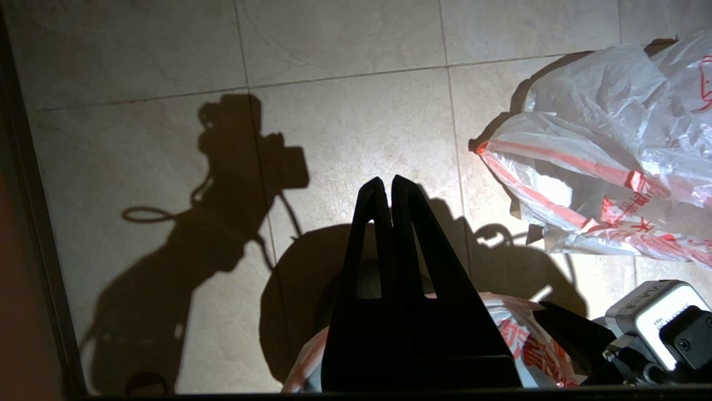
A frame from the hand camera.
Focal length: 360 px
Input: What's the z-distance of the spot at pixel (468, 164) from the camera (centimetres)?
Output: That's 57.9 cm.
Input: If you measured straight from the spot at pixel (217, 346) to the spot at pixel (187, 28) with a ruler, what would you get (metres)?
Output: That's roughly 0.480 m.
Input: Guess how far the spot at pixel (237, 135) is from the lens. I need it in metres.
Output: Somewhere near 0.542 m.
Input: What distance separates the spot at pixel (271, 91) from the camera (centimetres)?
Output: Close to 54.5 cm.
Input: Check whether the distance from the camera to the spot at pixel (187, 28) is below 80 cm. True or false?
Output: true
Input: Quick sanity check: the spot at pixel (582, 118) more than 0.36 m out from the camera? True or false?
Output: true
